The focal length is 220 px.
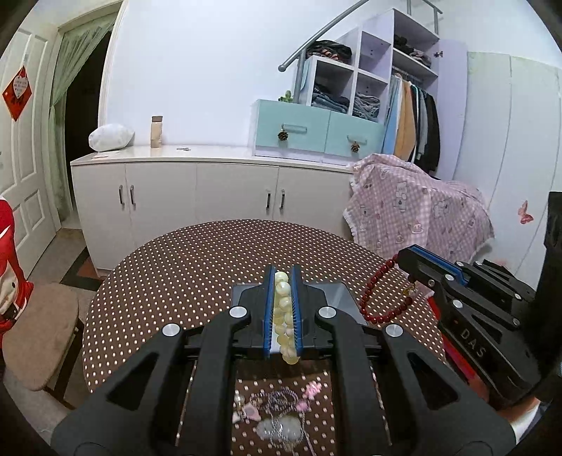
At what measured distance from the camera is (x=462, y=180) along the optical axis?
1.055m

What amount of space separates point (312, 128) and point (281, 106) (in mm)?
196

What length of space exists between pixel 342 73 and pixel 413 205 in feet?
2.808

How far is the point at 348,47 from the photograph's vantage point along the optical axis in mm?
884

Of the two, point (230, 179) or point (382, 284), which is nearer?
point (382, 284)

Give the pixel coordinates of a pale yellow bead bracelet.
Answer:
(283, 309)

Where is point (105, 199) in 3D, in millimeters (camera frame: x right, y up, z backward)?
(-900, 87, -834)

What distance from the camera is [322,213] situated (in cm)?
114.3

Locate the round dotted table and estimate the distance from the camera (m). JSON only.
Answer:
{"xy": [176, 281], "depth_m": 0.303}

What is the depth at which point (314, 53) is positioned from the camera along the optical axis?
0.915 m

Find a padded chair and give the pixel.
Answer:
(39, 333)

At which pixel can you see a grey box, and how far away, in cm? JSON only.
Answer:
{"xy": [337, 298], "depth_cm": 23.4}

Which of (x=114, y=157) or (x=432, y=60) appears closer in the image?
(x=114, y=157)

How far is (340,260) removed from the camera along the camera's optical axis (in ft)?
1.393

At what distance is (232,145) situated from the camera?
4.346 feet

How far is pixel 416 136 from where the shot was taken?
1.089 meters

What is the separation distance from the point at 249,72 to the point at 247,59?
93mm

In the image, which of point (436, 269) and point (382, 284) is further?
point (382, 284)

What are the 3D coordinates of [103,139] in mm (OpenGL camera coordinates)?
(-1059, 458, -894)

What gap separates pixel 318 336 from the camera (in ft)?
0.212

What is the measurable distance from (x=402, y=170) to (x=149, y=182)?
48.90 inches

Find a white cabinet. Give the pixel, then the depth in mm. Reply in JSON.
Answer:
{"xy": [211, 189], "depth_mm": 959}
